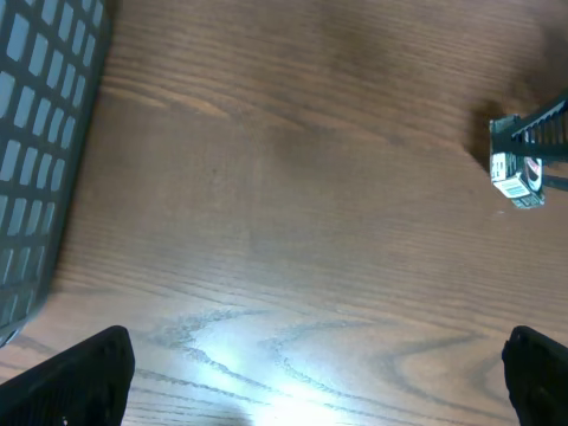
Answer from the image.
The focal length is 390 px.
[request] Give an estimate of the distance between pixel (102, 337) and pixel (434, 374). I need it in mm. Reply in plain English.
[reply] In the real scene, pixel (102, 337) and pixel (434, 374) are separated by 369 mm, point to point.
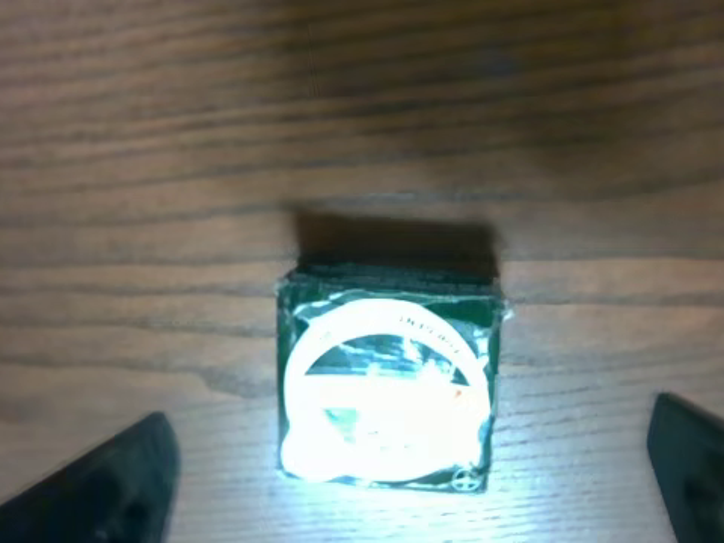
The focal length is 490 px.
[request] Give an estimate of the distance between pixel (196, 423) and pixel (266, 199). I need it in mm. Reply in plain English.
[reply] In the real scene, pixel (196, 423) and pixel (266, 199) are separated by 82 mm, point to point.
